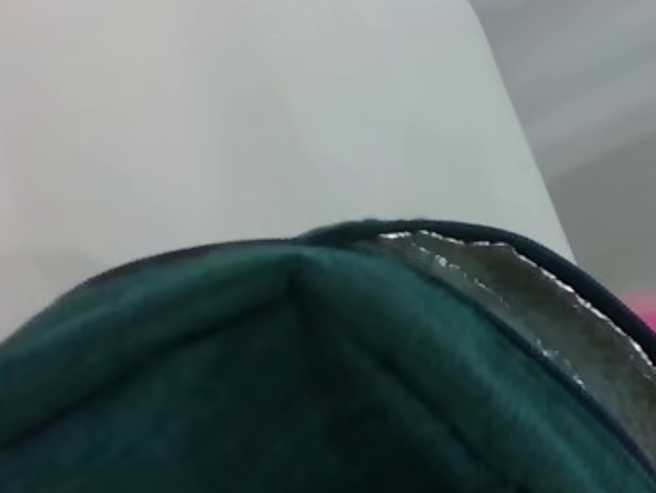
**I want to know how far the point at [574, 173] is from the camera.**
1.515 metres

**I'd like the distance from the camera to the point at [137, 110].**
0.439 metres

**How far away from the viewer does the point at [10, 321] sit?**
0.336 metres

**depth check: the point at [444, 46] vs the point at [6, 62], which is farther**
The point at [444, 46]

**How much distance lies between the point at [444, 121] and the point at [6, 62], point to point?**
0.385 metres

